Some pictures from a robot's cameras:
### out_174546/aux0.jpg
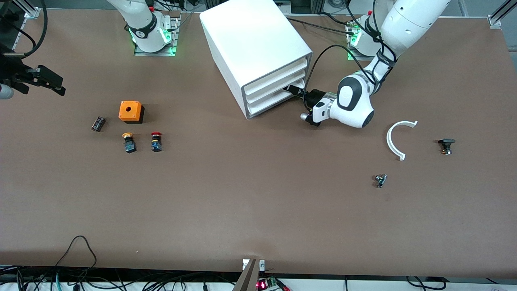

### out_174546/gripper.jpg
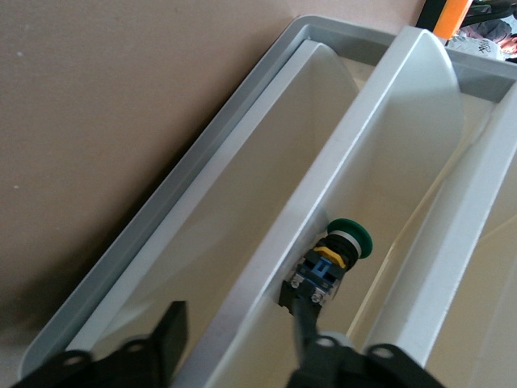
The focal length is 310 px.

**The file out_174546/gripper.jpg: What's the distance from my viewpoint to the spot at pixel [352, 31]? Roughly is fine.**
206mm, roughly.

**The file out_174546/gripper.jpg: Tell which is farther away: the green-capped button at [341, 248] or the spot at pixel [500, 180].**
It's the green-capped button at [341, 248].

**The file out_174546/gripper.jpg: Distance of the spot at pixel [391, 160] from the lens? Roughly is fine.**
Its depth is about 250mm.

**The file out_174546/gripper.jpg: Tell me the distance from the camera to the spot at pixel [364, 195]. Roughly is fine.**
The spot at pixel [364, 195] sits about 303mm away.

